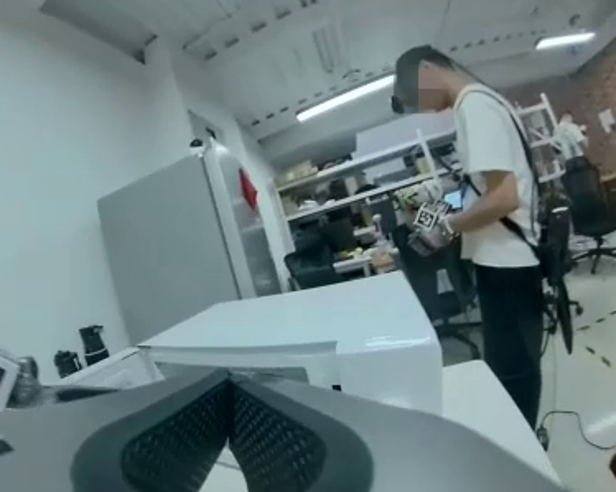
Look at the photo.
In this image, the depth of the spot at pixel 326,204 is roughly 3.29 metres.
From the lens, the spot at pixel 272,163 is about 4.01 metres away.
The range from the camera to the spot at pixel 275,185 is 3.46 metres.
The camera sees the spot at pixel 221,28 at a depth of 1.56 metres.
